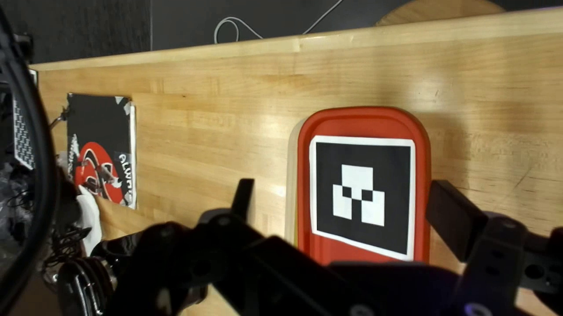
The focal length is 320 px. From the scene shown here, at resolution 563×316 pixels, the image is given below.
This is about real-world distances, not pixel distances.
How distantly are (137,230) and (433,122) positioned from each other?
1.862ft

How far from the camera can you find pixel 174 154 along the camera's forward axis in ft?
1.78

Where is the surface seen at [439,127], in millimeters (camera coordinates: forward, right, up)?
(301, 146, 29)

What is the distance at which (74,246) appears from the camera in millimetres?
796

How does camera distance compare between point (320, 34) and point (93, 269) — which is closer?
point (320, 34)

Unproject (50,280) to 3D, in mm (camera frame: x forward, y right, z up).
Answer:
(838, -601, -318)

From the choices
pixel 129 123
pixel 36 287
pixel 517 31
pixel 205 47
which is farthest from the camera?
pixel 36 287

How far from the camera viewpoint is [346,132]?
0.897 feet

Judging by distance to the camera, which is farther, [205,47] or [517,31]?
[205,47]

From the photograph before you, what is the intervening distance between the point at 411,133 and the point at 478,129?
0.295 ft

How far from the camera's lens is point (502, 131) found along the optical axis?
0.27m

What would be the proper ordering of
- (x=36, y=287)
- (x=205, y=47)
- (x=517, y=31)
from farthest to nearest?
(x=36, y=287) > (x=205, y=47) > (x=517, y=31)

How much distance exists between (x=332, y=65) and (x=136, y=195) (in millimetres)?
465

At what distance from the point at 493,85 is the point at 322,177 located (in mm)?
165

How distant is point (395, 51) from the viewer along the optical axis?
0.32 metres

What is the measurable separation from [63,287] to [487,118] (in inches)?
20.48

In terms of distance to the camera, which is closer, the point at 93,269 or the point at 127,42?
the point at 93,269

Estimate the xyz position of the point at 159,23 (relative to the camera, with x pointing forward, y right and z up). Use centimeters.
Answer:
(211.4, -80.0, 88.5)

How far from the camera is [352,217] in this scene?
0.916 ft

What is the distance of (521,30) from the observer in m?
0.26

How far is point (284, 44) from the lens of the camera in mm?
393

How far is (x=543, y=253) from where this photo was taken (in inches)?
4.33

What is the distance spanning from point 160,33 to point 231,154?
1.98m
